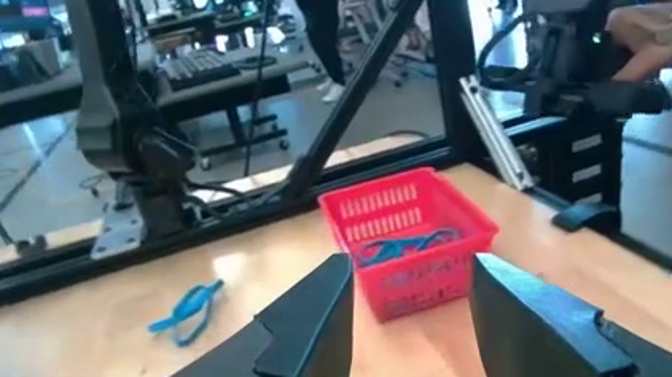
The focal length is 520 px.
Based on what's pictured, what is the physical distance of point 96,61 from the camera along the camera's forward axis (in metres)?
0.512

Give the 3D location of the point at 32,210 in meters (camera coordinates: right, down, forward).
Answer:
(-1.800, 0.134, 3.173)

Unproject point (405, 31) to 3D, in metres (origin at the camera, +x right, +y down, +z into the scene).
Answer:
(0.077, -0.174, 0.566)

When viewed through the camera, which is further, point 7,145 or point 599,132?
point 7,145

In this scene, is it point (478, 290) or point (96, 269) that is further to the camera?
point (96, 269)

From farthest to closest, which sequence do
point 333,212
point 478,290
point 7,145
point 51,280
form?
point 7,145, point 51,280, point 333,212, point 478,290

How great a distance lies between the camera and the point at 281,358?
2.50 inches

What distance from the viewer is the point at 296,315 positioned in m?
0.075

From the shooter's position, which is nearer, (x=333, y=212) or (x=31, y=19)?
(x=333, y=212)

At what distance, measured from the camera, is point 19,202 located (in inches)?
132.19

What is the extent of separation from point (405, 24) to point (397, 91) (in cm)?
322.7

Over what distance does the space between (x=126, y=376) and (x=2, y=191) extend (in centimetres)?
378.9

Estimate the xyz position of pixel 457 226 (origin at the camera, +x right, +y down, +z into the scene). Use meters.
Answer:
(0.106, 0.033, 0.440)

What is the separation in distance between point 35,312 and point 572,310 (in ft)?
1.822

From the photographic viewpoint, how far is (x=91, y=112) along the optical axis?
0.522m

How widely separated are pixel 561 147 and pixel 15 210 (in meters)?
3.427

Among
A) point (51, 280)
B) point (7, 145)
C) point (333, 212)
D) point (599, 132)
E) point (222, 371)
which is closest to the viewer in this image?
point (222, 371)

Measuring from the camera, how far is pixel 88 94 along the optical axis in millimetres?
523

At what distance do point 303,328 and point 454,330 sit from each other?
0.312 m

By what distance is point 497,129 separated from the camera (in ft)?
1.869

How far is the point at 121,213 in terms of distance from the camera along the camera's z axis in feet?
2.086

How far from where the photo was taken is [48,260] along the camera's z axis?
0.575m

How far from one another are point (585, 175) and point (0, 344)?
2.254 feet
